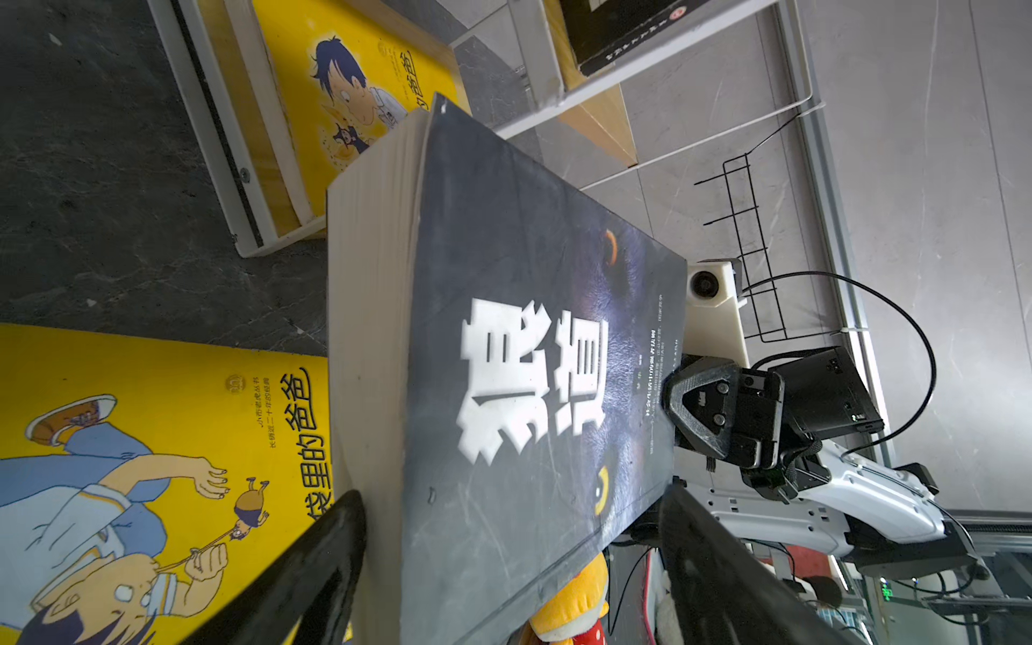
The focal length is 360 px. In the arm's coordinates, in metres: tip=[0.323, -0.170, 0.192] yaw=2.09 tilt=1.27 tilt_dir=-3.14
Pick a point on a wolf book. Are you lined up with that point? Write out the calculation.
Wolf book: pixel (520, 267)
Spot straight below the gripper: (475, 516)
Error right in the picture ≈ -0.011 m, after correcting for the viewing angle (in raw pixels, the point is right of the landing spot)
Error up in the picture ≈ 0.063 m
Picture right, in the arm's axes = (cos(yaw), sin(yaw)) = (cos(2.09), sin(2.09)) = (-0.496, 0.868)
Picture up, in the arm's axes = (-sin(yaw), cos(yaw)) = (-0.868, -0.496)
Move = error right * picture right + error up * picture up = -0.011 * (-0.496, 0.868) + 0.063 * (-0.868, -0.496) = (-0.049, -0.041) m
New position = tip + move = (0.323, -0.170) + (-0.049, -0.041) = (0.274, -0.211) m
Length of the move = sqrt((-0.049)^2 + (-0.041)^2) = 0.064 m
Lined up (within 0.02 m)? 0.064 >= 0.02, so no
